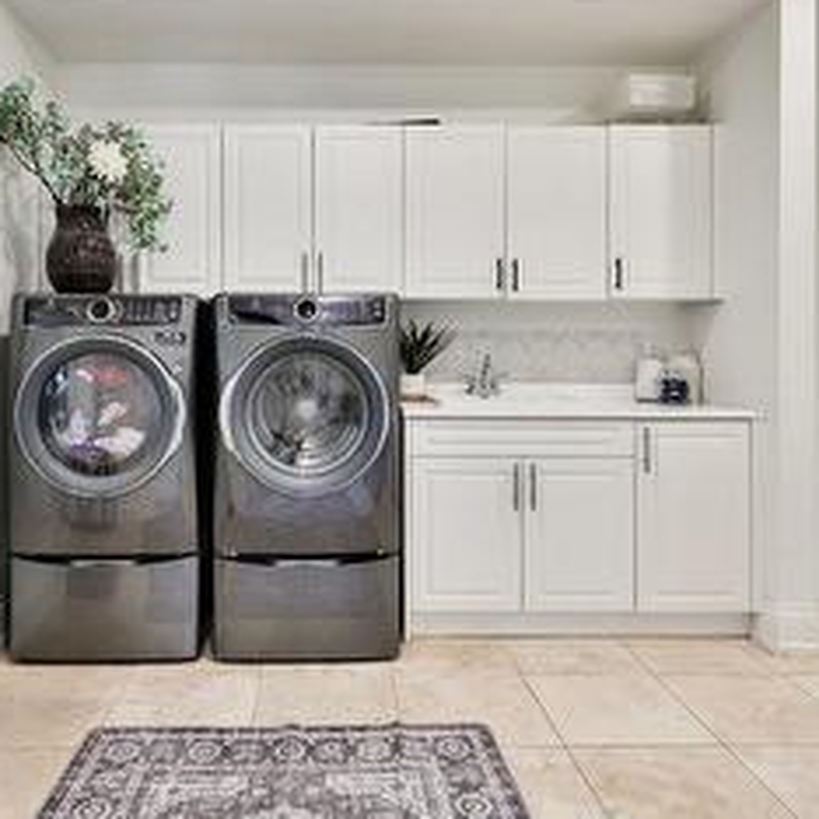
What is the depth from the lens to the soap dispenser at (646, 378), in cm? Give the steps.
Edge pixels: (650, 348), (646, 402)
Physical size across the view: about 23.0 cm
Size in pixels = sqrt((650 - 646)^2 + (402 - 348)^2) = 54 px
Focal length: about 880 px
Distance = focal length * physical size / size in pixels = 880 * 23.0 / 54 = 374.8 cm
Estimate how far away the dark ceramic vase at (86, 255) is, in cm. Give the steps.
Edge pixels: (81, 205), (81, 295)
Physical size across the view: about 32.4 cm
Size in pixels = 295 - 205 = 90 px
Distance = focal length * physical size / size in pixels = 880 * 32.4 / 90 = 316.8 cm
